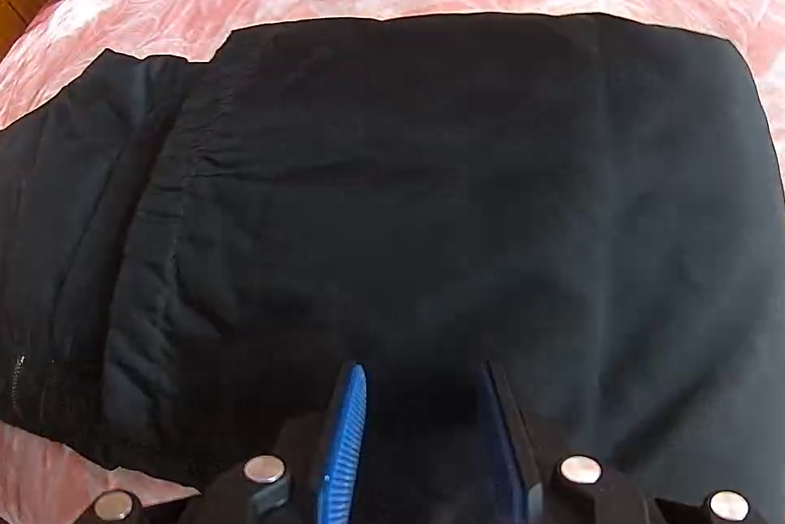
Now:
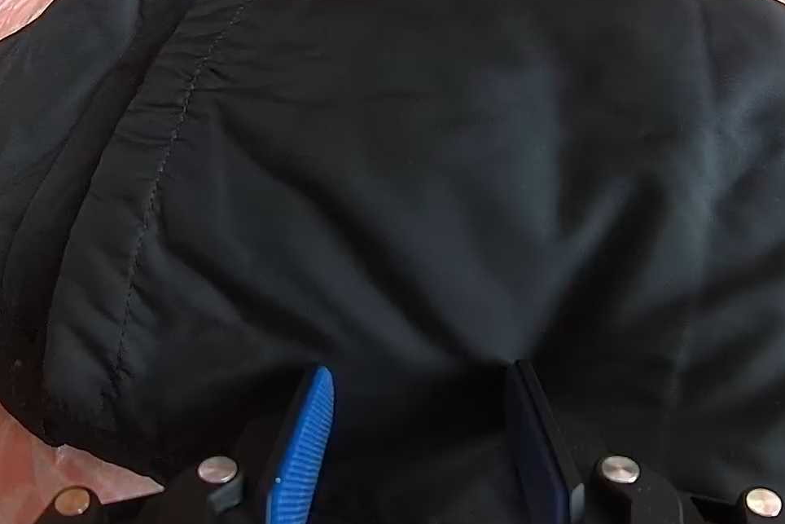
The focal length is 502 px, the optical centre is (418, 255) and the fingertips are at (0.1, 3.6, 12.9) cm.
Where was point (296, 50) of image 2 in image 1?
[274, 136]
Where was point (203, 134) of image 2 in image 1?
[205, 211]
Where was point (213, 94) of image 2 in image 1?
[210, 178]
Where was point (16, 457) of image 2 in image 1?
[73, 486]
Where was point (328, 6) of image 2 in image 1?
[296, 94]
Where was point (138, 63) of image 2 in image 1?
[149, 141]
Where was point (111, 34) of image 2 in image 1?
[124, 119]
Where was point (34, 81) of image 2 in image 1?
[56, 160]
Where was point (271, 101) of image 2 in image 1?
[255, 181]
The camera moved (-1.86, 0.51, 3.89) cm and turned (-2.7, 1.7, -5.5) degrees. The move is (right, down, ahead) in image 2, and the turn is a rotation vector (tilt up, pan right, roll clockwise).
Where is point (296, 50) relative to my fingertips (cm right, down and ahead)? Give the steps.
Match in image 1: (274, 136)
Lens distortion: too large to triangulate
Estimated depth ≈ 14.3 cm
Right of the camera ≈ -3.8 cm
Down from the camera ≈ -6.3 cm
From the fingertips = (right, down, depth) - fingertips = (-3.8, -6.3, 14.3) - (0.1, 3.6, 12.9) = (-3.9, -9.9, 1.4) cm
Would the fingertips close on that exact spot? no
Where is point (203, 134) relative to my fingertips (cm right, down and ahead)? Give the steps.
Match in image 1: (205, 211)
Lens distortion: too large to triangulate
Estimated depth ≈ 13.6 cm
Right of the camera ≈ -6.4 cm
Down from the camera ≈ -3.6 cm
From the fingertips = (right, down, depth) - fingertips = (-6.4, -3.6, 13.6) - (0.1, 3.6, 12.9) = (-6.5, -7.2, 0.7) cm
Would the fingertips close on that exact spot? no
